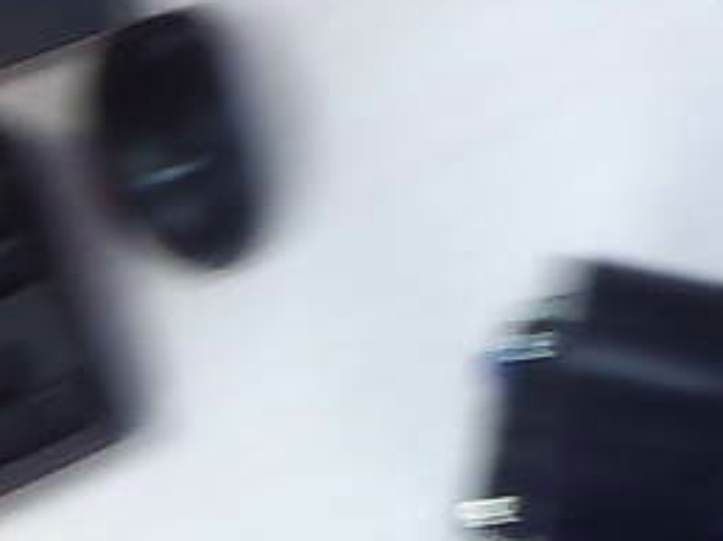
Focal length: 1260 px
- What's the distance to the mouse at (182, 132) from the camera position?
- The camera is 49.1 cm from the mouse at (182, 132).
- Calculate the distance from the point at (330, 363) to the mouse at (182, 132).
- roughly 10.2 cm
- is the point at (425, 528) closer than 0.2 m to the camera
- nope
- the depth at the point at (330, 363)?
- I'd say 48.3 cm.
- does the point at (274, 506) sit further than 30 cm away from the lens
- yep
